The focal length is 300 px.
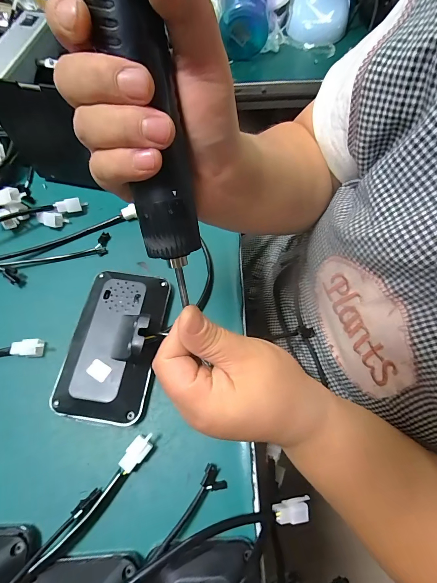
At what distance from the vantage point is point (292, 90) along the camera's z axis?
55.0 centimetres

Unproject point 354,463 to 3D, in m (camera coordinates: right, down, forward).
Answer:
(0.090, 0.114, 0.198)

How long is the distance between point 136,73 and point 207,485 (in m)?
0.301

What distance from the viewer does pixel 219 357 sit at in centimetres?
18.5

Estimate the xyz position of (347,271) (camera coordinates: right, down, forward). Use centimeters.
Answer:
(11.1, -1.7, 25.7)

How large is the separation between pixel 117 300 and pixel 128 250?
0.287 feet

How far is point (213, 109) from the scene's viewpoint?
158 mm

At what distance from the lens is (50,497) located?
273mm

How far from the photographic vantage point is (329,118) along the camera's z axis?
0.897 ft

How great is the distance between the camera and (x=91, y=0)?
13.1cm

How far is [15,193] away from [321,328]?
410 mm

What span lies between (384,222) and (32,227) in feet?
1.374

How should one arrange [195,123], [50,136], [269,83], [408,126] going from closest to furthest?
1. [195,123]
2. [408,126]
3. [50,136]
4. [269,83]

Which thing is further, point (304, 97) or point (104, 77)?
point (304, 97)

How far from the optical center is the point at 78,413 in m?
0.288

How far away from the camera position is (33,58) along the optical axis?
0.341 metres

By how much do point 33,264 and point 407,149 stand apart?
0.402m

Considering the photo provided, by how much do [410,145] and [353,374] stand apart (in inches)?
7.35

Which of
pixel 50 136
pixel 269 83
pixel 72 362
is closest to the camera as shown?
pixel 72 362

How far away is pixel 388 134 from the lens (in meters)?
0.225

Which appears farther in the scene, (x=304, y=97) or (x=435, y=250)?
(x=304, y=97)

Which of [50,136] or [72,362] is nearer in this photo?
[72,362]

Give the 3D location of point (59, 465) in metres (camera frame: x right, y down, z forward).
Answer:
(-0.152, 0.167, 0.287)
